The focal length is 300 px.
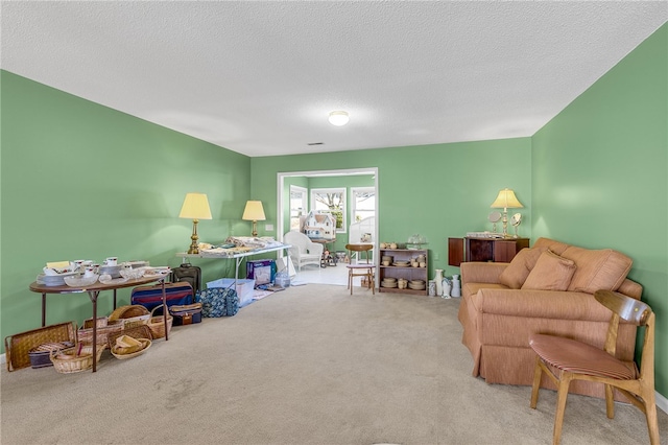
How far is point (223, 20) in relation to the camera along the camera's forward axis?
194cm

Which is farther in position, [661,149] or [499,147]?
[499,147]

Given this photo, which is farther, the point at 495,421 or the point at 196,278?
the point at 196,278

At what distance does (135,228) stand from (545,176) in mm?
5315

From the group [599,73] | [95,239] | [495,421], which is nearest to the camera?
[495,421]

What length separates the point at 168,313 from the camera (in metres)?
3.51

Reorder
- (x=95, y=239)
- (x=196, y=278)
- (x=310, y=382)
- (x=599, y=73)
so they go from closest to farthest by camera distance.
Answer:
1. (x=310, y=382)
2. (x=599, y=73)
3. (x=95, y=239)
4. (x=196, y=278)

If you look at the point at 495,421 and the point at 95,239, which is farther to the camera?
the point at 95,239

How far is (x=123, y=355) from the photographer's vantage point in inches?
102

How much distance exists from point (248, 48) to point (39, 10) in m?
1.24

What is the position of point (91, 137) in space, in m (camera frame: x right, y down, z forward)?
(-2.61, -0.91, 3.27)

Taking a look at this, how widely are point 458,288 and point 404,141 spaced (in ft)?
8.26

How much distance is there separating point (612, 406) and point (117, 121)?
5057 millimetres

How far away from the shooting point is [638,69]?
7.28 feet

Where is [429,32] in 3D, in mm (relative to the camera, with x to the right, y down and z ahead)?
(646, -1281, 2057)

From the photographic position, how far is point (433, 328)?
11.1 feet

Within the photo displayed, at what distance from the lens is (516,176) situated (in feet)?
15.5

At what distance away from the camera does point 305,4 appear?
5.87 ft

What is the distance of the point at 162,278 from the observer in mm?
3035

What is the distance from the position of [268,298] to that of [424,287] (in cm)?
252

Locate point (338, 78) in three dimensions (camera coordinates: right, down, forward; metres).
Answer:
(0.04, -1.29, 2.72)

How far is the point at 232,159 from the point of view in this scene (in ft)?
18.5

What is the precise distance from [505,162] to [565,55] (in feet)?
8.55
